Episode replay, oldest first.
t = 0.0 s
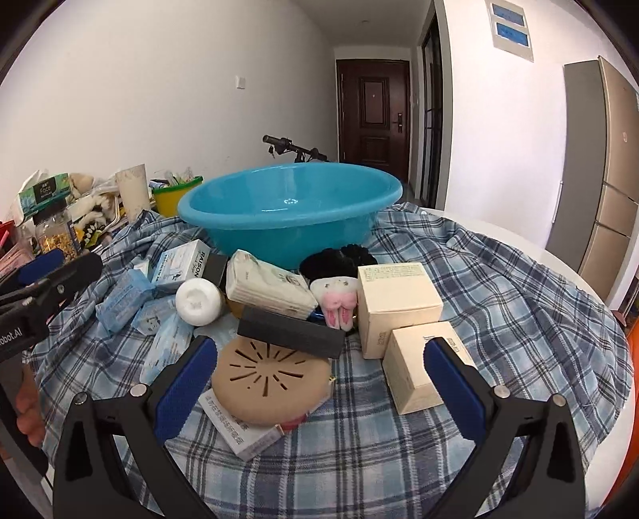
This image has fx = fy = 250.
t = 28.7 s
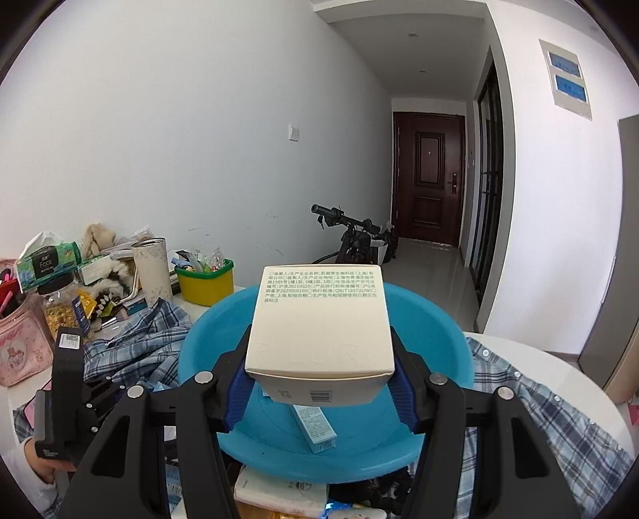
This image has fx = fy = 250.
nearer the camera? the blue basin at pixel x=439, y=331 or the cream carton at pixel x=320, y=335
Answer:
The cream carton
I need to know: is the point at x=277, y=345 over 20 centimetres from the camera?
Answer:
No
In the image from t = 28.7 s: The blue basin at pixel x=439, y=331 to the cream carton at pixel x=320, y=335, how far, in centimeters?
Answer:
About 25.2 centimetres
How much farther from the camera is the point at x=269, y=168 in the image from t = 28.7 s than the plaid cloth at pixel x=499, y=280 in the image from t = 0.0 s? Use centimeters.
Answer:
90.4 centimetres
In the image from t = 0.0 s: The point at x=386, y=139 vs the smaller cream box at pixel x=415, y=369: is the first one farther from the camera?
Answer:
Yes
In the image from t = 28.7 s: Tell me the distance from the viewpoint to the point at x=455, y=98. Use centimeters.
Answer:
About 264.7 centimetres
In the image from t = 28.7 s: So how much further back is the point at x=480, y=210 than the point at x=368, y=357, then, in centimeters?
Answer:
About 233.1 centimetres
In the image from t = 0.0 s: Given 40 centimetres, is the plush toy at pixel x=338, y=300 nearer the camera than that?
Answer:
Yes
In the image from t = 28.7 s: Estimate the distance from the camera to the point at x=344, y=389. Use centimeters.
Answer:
About 9.5 centimetres
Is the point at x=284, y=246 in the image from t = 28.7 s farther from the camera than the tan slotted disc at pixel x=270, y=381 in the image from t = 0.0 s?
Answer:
Yes
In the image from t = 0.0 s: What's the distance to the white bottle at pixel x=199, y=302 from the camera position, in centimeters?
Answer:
About 17.6 centimetres
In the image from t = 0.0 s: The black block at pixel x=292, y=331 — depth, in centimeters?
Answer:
About 14.8 centimetres
